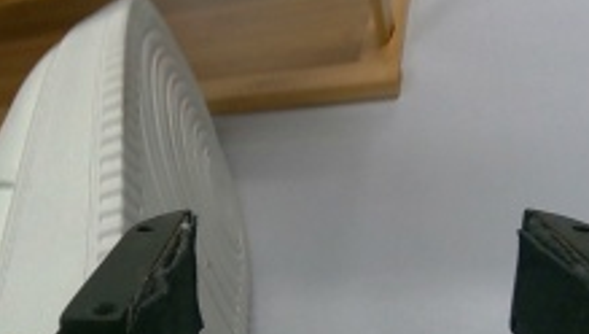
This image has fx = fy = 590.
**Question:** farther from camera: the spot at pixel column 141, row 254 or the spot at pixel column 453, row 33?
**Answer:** spot at pixel column 453, row 33

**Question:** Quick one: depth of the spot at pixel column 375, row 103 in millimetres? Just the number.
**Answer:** 295

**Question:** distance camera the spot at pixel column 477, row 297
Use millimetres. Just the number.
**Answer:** 200

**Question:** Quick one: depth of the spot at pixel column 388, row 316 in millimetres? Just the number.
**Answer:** 204

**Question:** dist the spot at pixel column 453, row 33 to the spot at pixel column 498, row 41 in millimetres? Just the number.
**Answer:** 26

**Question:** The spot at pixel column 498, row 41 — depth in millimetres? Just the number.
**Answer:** 304

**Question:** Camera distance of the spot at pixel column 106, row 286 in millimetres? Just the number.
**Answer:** 77

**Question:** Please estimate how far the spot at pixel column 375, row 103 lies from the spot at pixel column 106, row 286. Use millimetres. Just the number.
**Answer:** 232

